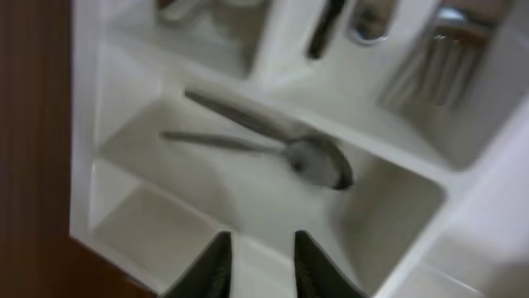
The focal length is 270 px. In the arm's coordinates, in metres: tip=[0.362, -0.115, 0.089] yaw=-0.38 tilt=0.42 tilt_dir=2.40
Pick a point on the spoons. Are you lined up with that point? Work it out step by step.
Spoons: pixel (314, 159)
Where the gripper would land: (316, 165)
Offset right in the image ≈ -0.002 m
Offset up in the image ≈ 0.003 m
Image right, in the arm's axes = (cos(yaw), sin(yaw)) = (cos(-0.38), sin(-0.38)) = (0.929, -0.371)
Image up, in the arm's axes = (-sin(yaw), cos(yaw)) = (0.371, 0.929)
Move = offset right × image right + offset up × image up = -0.002 × (0.929, -0.371) + 0.003 × (0.371, 0.929) = (-0.001, 0.004) m
New position = tip + move = (0.362, -0.115) + (-0.001, 0.004) = (0.361, -0.111) m
Distance to move = √((-0.001)² + 0.004²) = 0.004 m
Lined up (within 0.02 m)? 0.004 < 0.02, so yes
